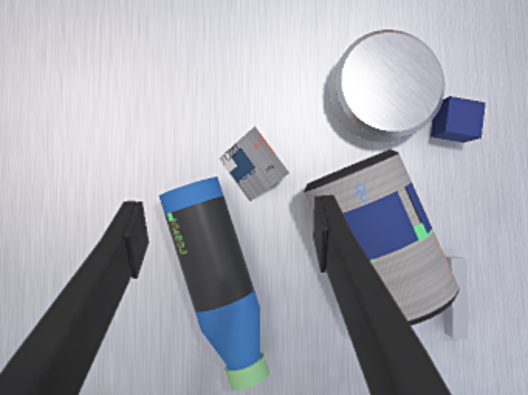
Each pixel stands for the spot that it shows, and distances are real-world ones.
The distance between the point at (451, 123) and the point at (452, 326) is 16 cm.
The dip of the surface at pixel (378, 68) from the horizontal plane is 0°.
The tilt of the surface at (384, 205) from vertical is 85°.
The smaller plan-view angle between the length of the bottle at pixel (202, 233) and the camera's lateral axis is 71°.
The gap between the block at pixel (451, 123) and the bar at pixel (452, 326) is 9 cm.
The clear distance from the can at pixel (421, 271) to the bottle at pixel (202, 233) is 6 cm.
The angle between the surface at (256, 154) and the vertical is 46°.
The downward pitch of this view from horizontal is 87°.
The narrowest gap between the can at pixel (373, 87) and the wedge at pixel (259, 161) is 6 cm.
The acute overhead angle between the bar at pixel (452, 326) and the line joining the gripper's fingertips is 87°.
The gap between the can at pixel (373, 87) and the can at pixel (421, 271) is 1 cm.
